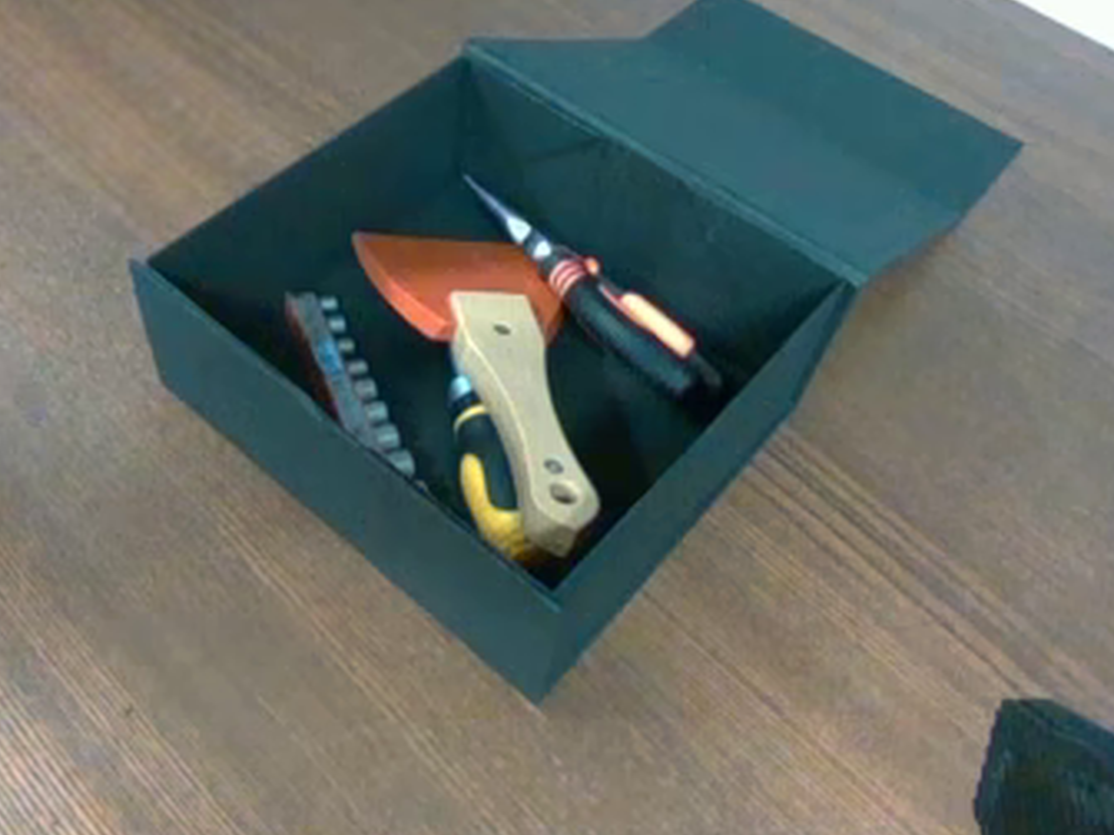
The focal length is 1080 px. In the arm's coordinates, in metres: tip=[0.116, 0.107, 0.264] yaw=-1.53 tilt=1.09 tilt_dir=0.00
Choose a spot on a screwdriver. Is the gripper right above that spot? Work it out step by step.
Screwdriver: at (628, 326)
Going straight down, the gripper lands: below the picture
Error right in the picture ≈ 0.083 m
Error up in the picture ≈ 0.253 m
Picture right, in the arm's axes = (cos(yaw), sin(yaw)) = (cos(-1.53), sin(-1.53)) = (0.041, -0.999)
Picture up, in the arm's axes = (-sin(yaw), cos(yaw)) = (0.999, 0.041)
Move = error right · picture right + error up · picture up = 0.083 · (0.041, -0.999) + 0.253 · (0.999, 0.041) = (0.256, -0.073) m
Target = tip + move = (0.116, 0.107) + (0.256, -0.073) = (0.372, 0.034) m
Distance to move = √(0.256² + (-0.073)²) = 0.266 m
Lined up (within 0.02 m)? 0.266 ≥ 0.02, so no
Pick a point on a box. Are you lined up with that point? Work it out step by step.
Box: at (711, 150)
Going straight down, the gripper lands: below the picture
Error right in the picture ≈ 0.120 m
Error up in the picture ≈ 0.327 m
Picture right, in the arm's axes = (cos(yaw), sin(yaw)) = (cos(-1.53), sin(-1.53)) = (0.041, -0.999)
Picture up, in the arm's axes = (-sin(yaw), cos(yaw)) = (0.999, 0.041)
Move = error right · picture right + error up · picture up = 0.120 · (0.041, -0.999) + 0.327 · (0.999, 0.041) = (0.332, -0.106) m
Target = tip + move = (0.116, 0.107) + (0.332, -0.106) = (0.448, 0.001) m
Distance to move = √(0.332² + (-0.106)²) = 0.349 m
Lined up (within 0.02 m)? 0.349 ≥ 0.02, so no
